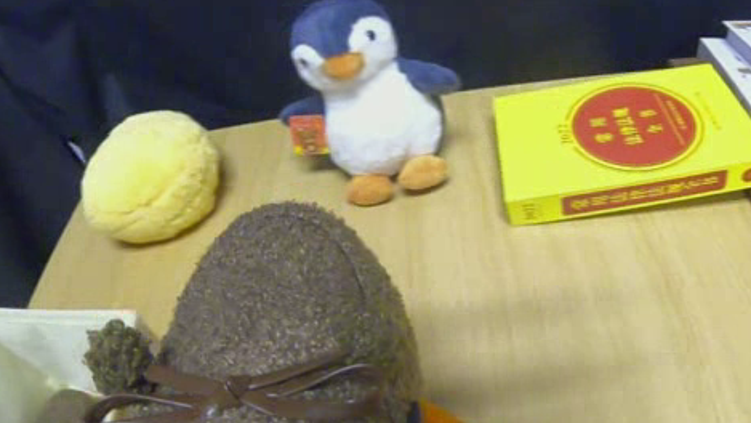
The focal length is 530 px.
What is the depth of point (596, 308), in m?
0.413
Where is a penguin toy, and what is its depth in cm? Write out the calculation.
Location: (369, 100)
Edges: (322, 115), (445, 67)
Size in the image = √((445 − 322)² + (115 − 67)²) = 132 px
Real size ≈ 13.4 cm
Distance = focal length × real size ÷ size in the image = 530 × 13.4 ÷ 132 = 53.8 cm
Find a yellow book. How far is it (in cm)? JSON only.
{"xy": [628, 145], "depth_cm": 47.9}
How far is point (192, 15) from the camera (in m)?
0.707
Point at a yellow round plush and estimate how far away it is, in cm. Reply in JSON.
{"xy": [151, 173], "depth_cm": 50.0}
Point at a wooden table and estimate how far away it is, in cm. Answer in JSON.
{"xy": [716, 350], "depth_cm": 35.6}
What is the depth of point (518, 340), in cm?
40.7
